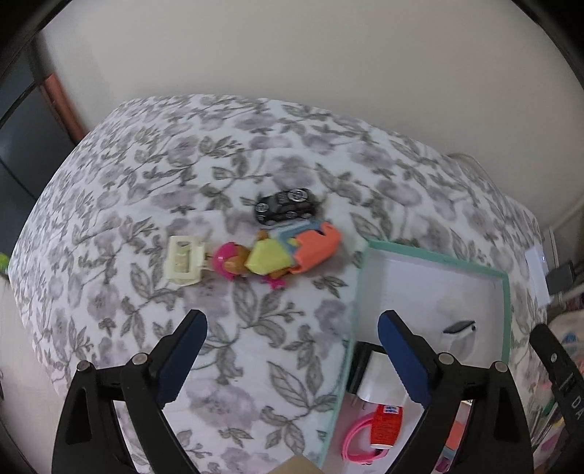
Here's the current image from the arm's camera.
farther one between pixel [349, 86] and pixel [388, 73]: pixel [349, 86]
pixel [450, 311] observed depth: 21 cm
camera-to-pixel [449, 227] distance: 26 cm
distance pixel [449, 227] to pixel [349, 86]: 30 cm
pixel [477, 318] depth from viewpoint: 21 cm
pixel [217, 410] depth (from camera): 18 cm
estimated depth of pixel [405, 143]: 33 cm
